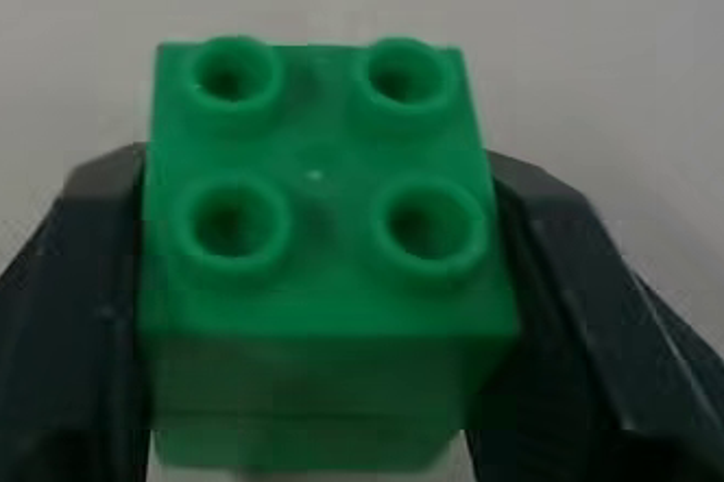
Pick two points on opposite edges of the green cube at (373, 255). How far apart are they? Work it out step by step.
Physical size ~ 3.0 cm
Edge pixels: (145, 255), (502, 255)
Size in the image = 502 - 145 = 357 px
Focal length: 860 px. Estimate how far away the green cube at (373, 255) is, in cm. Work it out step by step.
Distance from the camera = focal length * physical size / size in the image = 860 * 3.0 / 357 = 7.2 cm
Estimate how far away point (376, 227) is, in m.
0.069
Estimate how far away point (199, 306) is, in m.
0.068
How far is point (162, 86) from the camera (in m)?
0.080
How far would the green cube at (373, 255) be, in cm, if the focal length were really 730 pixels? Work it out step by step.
Distance from the camera = focal length * physical size / size in the image = 730 * 3.0 / 357 = 6.1 cm
